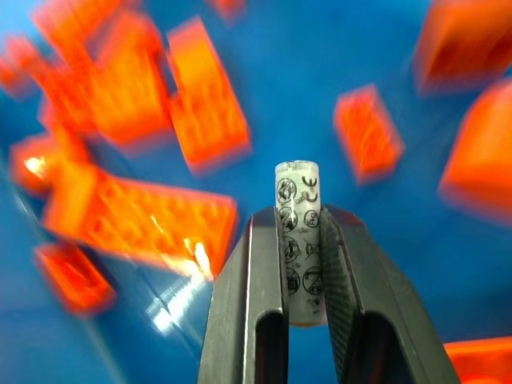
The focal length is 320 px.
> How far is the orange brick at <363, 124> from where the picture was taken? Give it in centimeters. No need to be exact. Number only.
14
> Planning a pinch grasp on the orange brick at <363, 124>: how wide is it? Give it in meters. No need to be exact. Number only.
0.02
